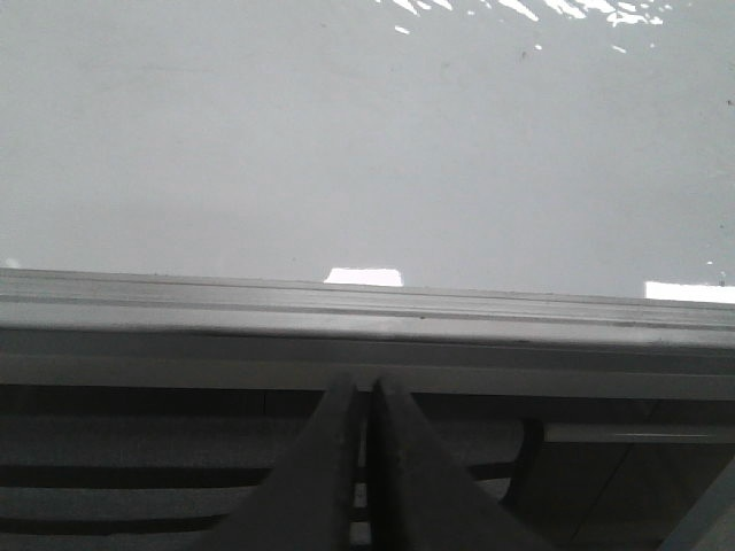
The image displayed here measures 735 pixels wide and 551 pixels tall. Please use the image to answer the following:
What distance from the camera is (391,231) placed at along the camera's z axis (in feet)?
0.705

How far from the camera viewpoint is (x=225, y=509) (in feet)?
1.080

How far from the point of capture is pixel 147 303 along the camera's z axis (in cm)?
19.9

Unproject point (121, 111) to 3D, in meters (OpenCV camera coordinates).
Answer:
(-0.088, -0.050, 0.203)

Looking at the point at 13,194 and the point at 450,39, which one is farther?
the point at 450,39

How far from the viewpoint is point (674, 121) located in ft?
0.759

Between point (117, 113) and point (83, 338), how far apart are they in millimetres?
80

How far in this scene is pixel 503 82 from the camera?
0.728ft

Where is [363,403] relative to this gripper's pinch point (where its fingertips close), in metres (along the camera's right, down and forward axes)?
(-0.001, 0.013, 0.057)

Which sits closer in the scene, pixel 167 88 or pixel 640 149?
pixel 167 88

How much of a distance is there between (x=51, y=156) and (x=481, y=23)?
16.6cm

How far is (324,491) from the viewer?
7.2cm

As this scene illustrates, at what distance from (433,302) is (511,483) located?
19.8 cm

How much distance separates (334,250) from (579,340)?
99 mm

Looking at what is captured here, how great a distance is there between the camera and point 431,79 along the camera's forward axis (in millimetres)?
218

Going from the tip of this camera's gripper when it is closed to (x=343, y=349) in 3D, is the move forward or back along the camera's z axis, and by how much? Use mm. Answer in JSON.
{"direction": "forward", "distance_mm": 94}

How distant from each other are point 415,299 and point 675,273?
108 millimetres

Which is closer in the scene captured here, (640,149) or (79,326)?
(79,326)

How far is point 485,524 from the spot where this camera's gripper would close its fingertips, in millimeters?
53

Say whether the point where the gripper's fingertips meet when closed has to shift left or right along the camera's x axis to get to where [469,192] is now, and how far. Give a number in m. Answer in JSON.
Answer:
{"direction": "right", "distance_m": 0.039}

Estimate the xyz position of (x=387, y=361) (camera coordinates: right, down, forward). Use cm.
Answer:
(0.7, 4.1, 21.5)

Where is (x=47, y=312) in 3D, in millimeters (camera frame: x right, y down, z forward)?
(-108, 20, 193)

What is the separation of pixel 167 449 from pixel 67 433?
48 mm

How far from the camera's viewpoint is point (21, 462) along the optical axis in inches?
11.38

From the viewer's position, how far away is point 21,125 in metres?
0.198
